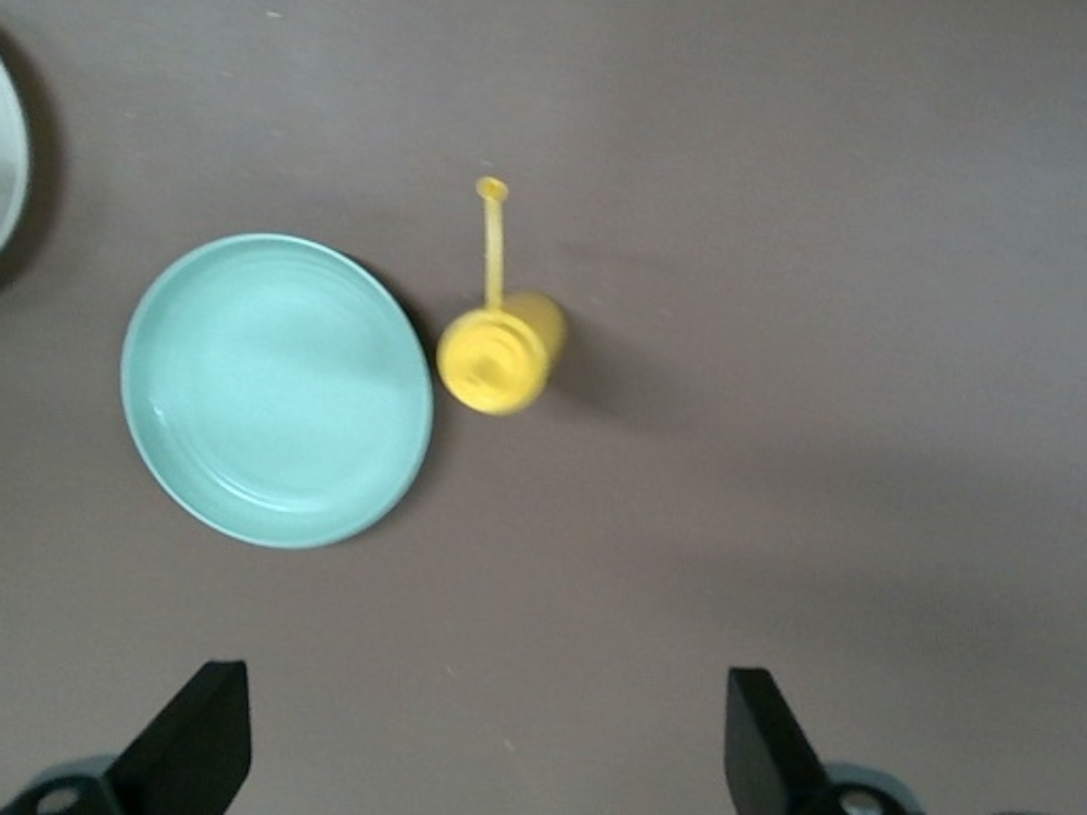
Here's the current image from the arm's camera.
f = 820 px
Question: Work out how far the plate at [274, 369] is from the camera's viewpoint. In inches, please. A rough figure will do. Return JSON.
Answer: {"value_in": 21}

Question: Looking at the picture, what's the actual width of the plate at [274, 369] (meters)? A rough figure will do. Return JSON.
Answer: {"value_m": 0.20}

